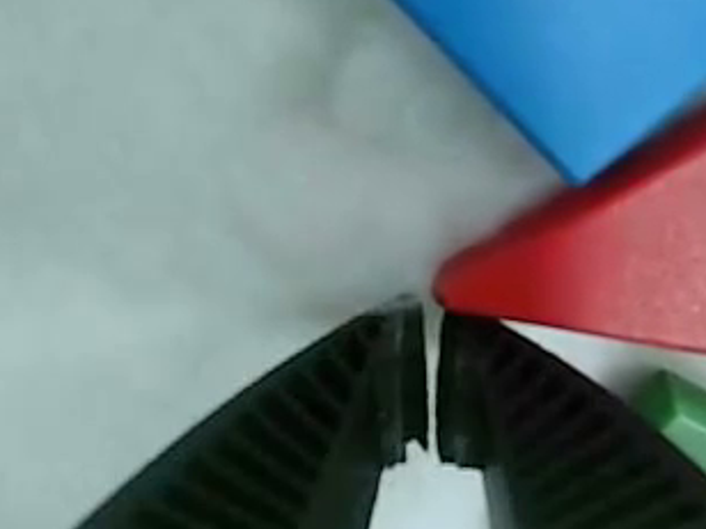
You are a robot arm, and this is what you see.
Which is closer to where the photo was taken from, the point at 35,470 or the point at 693,278?
Answer:
point at 693,278
How far is the point at 42,195 from me, looking through this camera in m? Leave out the unit.
Answer:
0.122
what's the real distance the point at 260,161 to the point at 35,470
Report lengths in m. Leave out the unit.
Answer:
0.052
the depth at the point at 260,161 in m? Leave out the unit.
Answer:
0.118
The point at 585,392 from the point at 693,278, distance in m? Leave out the unit.
Answer:
0.017
Let me know the depth of the point at 565,344. Report lengths in m. Leave out the unit.
Answer:
0.125
How far is the point at 585,392 from me, looking through this camera in m? Leave out the unit.
Answer:
0.110
Measure the straight-line distance from the point at 565,344 to the point at 42,195. Report lengths in m. Leave out the unit.
Answer:
0.063
